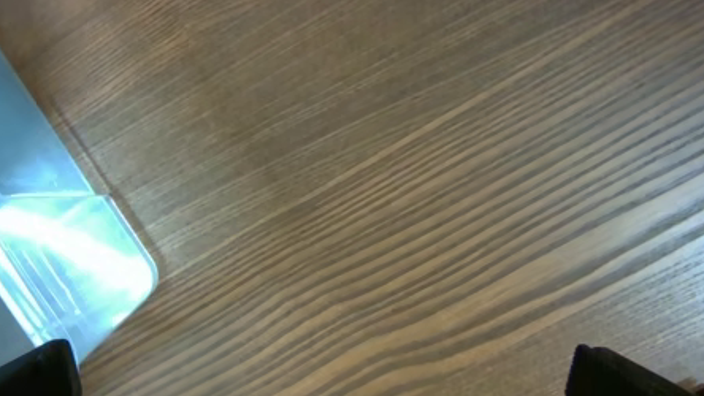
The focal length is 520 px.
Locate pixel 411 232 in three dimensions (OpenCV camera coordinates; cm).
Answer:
(3.7, 2.1, 32.7)

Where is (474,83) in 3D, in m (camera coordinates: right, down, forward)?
(0.074, -0.070, 0.312)

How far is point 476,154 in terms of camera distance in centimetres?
31.8

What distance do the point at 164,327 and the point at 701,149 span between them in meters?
0.356

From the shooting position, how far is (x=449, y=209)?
12.73 inches

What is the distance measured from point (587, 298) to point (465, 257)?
0.260 ft

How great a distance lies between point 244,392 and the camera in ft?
1.145

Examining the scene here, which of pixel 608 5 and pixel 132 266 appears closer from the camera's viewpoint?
pixel 608 5

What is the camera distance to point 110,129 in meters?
0.332

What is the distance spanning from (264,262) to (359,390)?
0.105 meters

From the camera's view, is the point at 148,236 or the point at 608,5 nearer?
the point at 608,5

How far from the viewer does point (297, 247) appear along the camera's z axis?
1.094 feet

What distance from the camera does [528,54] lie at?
12.13 inches

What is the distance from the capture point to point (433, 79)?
1.030ft

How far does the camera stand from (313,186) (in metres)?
0.327

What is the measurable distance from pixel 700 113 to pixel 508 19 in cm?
12.6

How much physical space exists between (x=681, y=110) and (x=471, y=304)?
0.560ft

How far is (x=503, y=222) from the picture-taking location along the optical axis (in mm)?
322

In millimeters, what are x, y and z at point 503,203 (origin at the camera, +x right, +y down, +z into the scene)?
(93, 3, 321)

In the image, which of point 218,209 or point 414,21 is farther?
point 218,209

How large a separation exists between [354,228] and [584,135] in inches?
5.94
